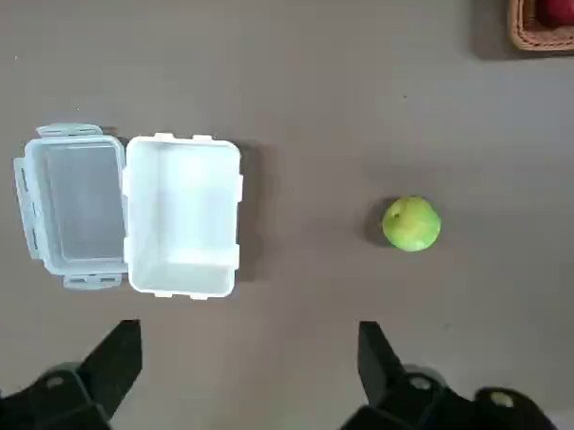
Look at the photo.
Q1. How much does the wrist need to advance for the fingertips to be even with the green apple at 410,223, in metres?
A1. 0.395 metres

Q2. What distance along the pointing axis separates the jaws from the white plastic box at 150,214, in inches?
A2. 16.1 inches

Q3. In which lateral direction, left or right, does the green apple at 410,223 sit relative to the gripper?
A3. Right

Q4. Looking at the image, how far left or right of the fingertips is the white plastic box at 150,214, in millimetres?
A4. 185 millimetres to the left

